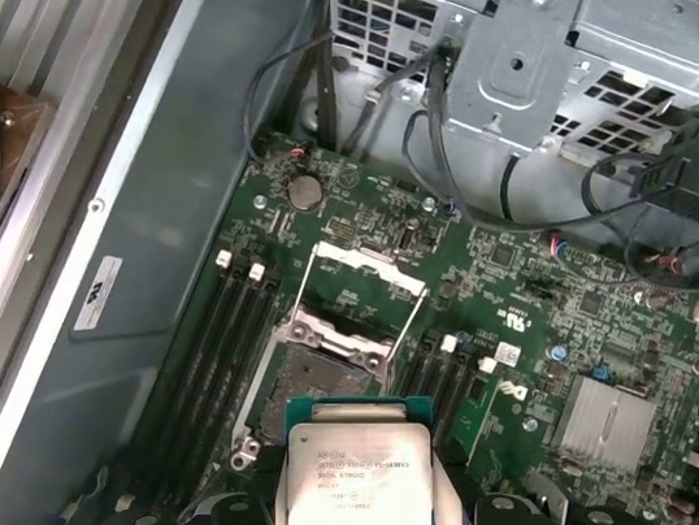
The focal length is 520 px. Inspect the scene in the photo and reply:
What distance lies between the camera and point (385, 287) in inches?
12.02

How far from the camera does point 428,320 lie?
11.96 inches

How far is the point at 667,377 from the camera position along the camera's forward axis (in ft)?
0.992

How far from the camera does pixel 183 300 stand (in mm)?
296

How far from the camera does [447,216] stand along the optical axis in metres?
0.309

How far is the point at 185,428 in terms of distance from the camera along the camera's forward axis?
0.295m

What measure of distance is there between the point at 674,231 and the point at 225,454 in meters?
0.297

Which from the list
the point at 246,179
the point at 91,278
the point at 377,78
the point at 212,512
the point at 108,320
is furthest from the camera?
the point at 377,78

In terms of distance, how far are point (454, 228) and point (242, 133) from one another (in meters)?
0.135

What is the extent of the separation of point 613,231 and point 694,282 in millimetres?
52

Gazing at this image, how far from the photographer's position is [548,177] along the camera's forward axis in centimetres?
32.6

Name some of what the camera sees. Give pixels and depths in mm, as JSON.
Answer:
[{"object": "green motherboard", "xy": [529, 339], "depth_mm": 304}, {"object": "cpu cover", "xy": [402, 281], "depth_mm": 305}]

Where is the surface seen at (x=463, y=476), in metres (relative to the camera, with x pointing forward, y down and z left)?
(0.134, 0.055, -0.029)

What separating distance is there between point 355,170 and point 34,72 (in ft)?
0.758

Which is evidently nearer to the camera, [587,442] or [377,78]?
[587,442]

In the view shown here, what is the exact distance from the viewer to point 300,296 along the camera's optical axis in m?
0.305

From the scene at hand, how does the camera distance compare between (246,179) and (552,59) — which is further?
(246,179)

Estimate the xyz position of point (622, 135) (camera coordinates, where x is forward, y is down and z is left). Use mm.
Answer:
(294, -71, -154)
